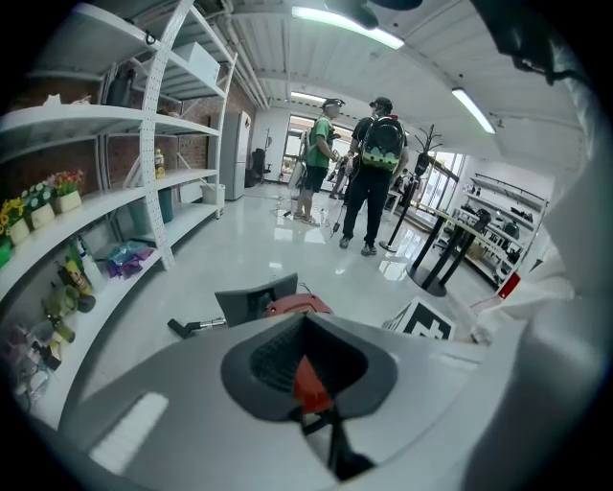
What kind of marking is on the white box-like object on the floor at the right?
A blocky black-and-white pattern
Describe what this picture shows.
A fisheye view of a bright room with white shelves on both sides, a glossy floor, people standing in the background, and a dark gripper holding something red over a grey surface in the foreground.
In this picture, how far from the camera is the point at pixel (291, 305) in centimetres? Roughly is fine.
approximately 35 cm
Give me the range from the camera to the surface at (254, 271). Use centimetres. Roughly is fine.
approximately 100 cm
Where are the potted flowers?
The potted flowers are on a white shelf at the left.
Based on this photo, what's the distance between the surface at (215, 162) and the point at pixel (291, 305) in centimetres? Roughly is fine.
approximately 253 cm
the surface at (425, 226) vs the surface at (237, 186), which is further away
the surface at (425, 226)
